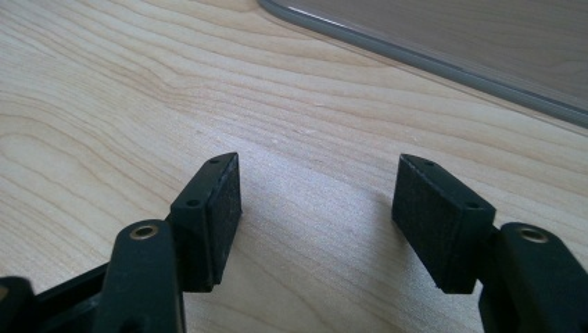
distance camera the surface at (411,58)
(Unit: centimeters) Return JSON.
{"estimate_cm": 14.3}
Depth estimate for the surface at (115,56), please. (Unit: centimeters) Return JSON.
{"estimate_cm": 14.6}
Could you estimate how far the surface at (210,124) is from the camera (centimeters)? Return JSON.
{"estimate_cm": 12.5}
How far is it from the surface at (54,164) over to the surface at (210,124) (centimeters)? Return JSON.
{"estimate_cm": 6.1}
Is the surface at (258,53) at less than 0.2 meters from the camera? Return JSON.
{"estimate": true}
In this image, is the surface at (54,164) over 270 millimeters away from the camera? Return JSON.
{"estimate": false}
